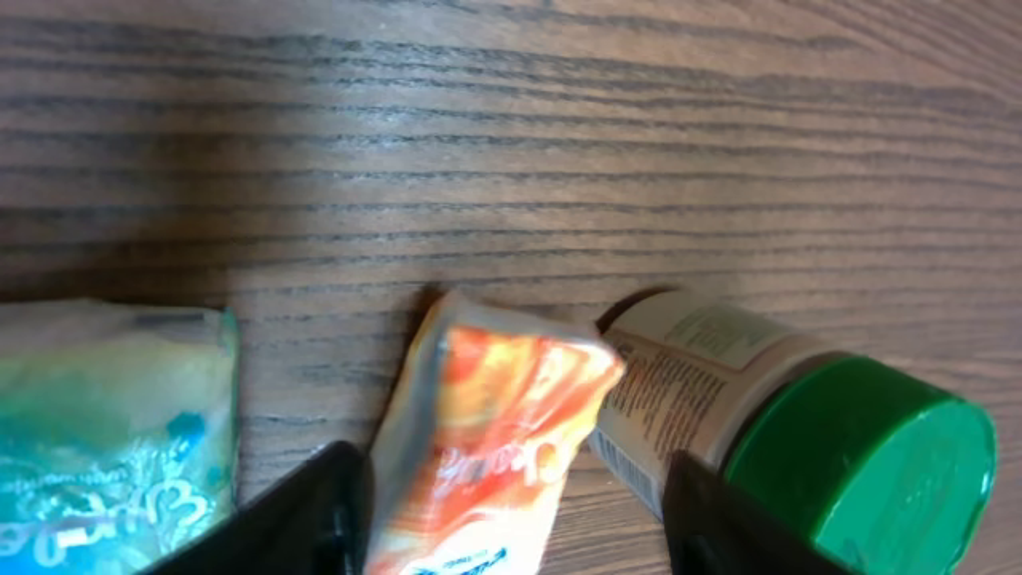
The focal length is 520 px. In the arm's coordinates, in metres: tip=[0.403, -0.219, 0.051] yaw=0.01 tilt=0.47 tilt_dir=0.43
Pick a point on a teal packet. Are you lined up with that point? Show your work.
Teal packet: at (118, 372)
Where the gripper would land: (457, 405)
Error right in the picture ≈ -0.062 m
Error up in the picture ≈ 0.019 m
Picture right, in the arm's axes = (cos(yaw), sin(yaw)) = (cos(0.01), sin(0.01)) = (1.000, 0.010)
Picture up, in the arm's axes = (-sin(yaw), cos(yaw)) = (-0.010, 1.000)
Move = error right × picture right + error up × picture up = -0.062 × (1.000, 0.010) + 0.019 × (-0.010, 1.000) = (-0.062, 0.018) m
New position = tip + move = (0.403, -0.219) + (-0.062, 0.018) = (0.341, -0.201) m
Distance to move = √((-0.062)² + 0.018²) = 0.065 m
Lined up (within 0.02 m)? 0.065 ≥ 0.02, so no
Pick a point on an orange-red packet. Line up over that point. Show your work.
Orange-red packet: at (508, 376)
Where the gripper would land: (457, 405)
Error right in the picture ≈ 0.014 m
Error up in the picture ≈ 0.005 m
Picture right, in the arm's axes = (cos(yaw), sin(yaw)) = (cos(0.01), sin(0.01)) = (1.000, 0.010)
Picture up, in the arm's axes = (-sin(yaw), cos(yaw)) = (-0.010, 1.000)
Move = error right × picture right + error up × picture up = 0.014 × (1.000, 0.010) + 0.005 × (-0.010, 1.000) = (0.014, 0.005) m
New position = tip + move = (0.403, -0.219) + (0.014, 0.005) = (0.417, -0.214) m
Distance to move = √(0.014² + 0.005²) = 0.015 m
Lined up to begin with (within 0.02 m)? 0.015 < 0.02, so yes
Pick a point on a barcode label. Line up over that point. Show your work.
Barcode label: at (618, 462)
Where the gripper would land: (457, 405)
Error right in the picture ≈ 0.049 m
Error up in the picture ≈ -0.028 m
Picture right, in the arm's axes = (cos(yaw), sin(yaw)) = (cos(0.01), sin(0.01)) = (1.000, 0.010)
Picture up, in the arm's axes = (-sin(yaw), cos(yaw)) = (-0.010, 1.000)
Move = error right × picture right + error up × picture up = 0.049 × (1.000, 0.010) + (-0.028) × (-0.010, 1.000) = (0.049, -0.028) m
New position = tip + move = (0.403, -0.219) + (0.049, -0.028) = (0.452, -0.247) m
Distance to move = √(0.049² + (-0.028)²) = 0.056 m
Lined up to begin with (within 0.02 m)? 0.056 ≥ 0.02, so no
